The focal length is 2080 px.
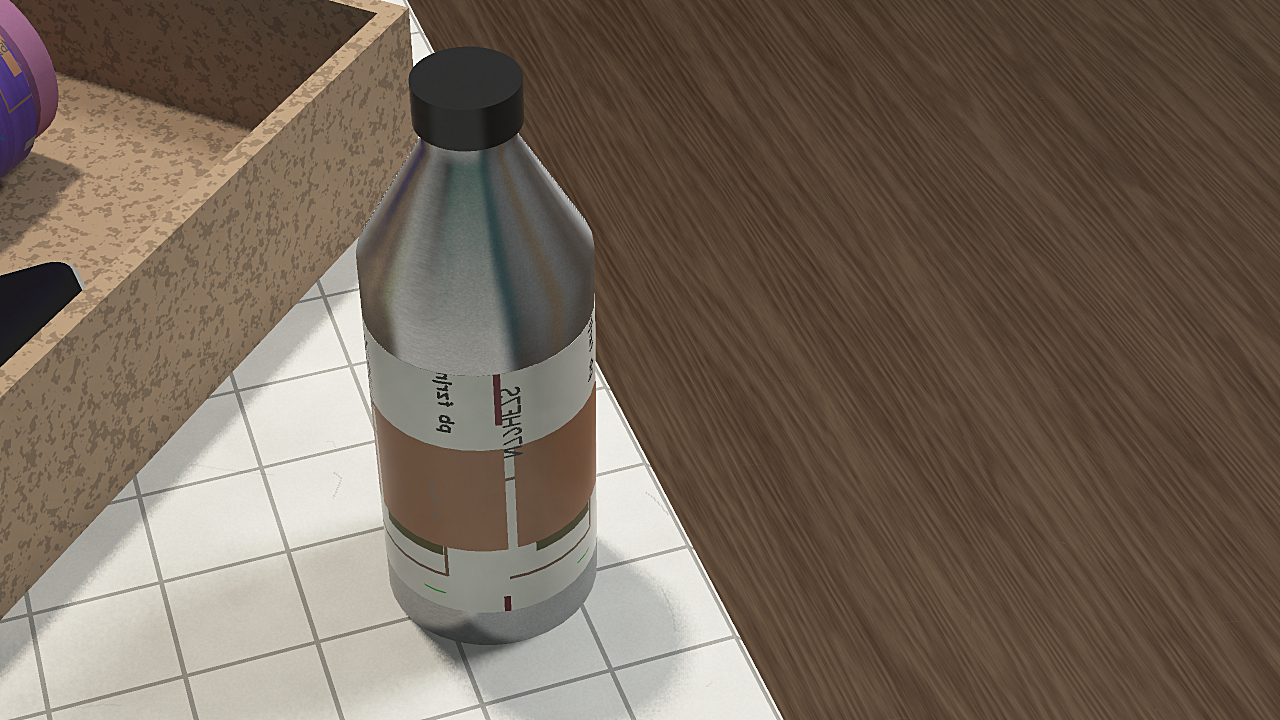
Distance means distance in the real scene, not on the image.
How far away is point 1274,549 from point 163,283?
141.1 centimetres

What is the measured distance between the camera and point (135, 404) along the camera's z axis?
0.69 metres

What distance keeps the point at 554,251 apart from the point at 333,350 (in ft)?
0.67

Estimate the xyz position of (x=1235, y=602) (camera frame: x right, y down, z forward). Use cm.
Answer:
(52.2, 21.3, 182.5)

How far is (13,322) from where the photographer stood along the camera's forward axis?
741 mm

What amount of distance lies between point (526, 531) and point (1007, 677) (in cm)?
121.5

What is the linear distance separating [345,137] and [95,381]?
0.498 feet

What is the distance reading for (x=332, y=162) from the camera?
0.76 metres

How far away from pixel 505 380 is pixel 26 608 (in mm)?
189

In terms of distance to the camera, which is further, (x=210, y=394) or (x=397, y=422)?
(x=210, y=394)

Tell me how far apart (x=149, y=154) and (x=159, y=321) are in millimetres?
168

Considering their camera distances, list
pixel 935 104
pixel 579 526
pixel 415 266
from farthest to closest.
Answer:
1. pixel 935 104
2. pixel 579 526
3. pixel 415 266

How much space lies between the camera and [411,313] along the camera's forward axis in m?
0.56

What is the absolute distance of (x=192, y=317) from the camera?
703 mm

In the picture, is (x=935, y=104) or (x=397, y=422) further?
(x=935, y=104)

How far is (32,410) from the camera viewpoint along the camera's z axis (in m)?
0.63

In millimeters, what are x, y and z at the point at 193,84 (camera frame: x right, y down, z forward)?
(-181, -112, 845)

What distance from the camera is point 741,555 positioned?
6.112ft

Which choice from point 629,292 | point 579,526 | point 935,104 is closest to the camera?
point 579,526

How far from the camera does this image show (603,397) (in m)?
0.73

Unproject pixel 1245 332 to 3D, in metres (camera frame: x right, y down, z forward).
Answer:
(0.611, -0.028, 2.101)

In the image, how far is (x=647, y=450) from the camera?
196.5cm

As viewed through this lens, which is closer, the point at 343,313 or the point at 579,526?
the point at 579,526
